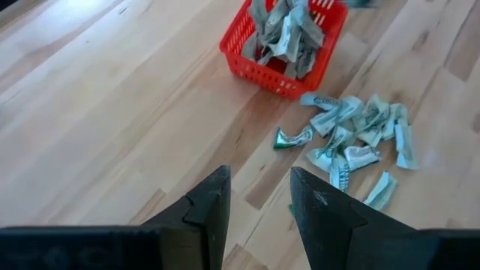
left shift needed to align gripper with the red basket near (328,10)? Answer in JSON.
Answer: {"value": false}
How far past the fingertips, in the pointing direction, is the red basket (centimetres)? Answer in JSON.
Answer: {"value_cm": 26.0}
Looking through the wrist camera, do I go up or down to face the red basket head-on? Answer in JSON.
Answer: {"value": "up"}
